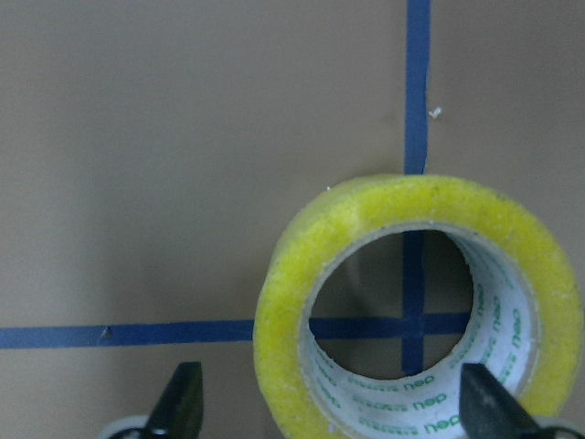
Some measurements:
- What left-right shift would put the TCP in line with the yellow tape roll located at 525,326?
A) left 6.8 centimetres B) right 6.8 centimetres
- B
